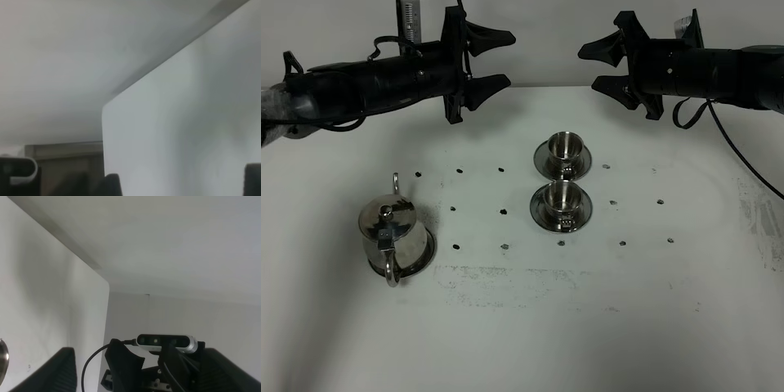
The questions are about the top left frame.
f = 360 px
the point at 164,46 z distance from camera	53.9 cm
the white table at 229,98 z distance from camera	40.3 cm
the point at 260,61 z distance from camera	35.5 cm
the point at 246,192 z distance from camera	9.4 cm
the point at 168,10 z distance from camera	42.9 cm
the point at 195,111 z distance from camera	47.5 cm
